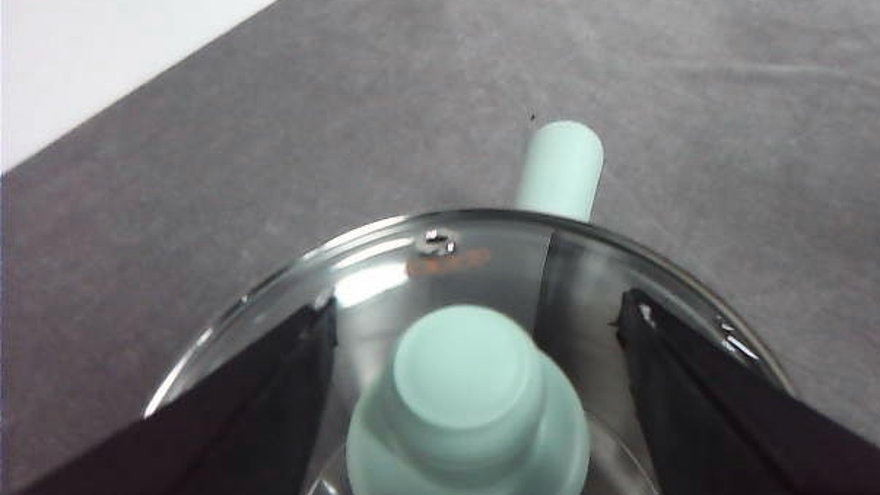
What distance separates the green knob from the camera in inches? A rough figure will do. Don't use digits. five inches
